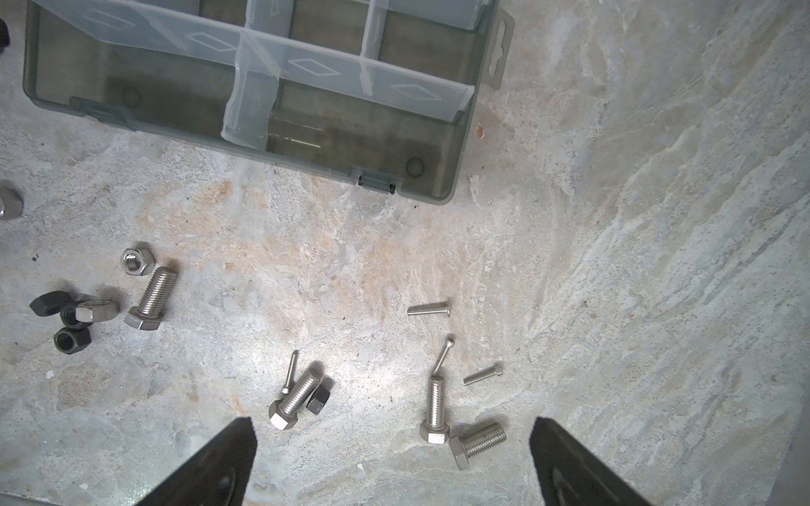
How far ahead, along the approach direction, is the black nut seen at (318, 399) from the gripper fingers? 11.1cm
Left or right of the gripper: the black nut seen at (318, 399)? left
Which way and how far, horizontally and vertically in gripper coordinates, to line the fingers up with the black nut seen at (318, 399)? left 6.1cm, down 11.4cm
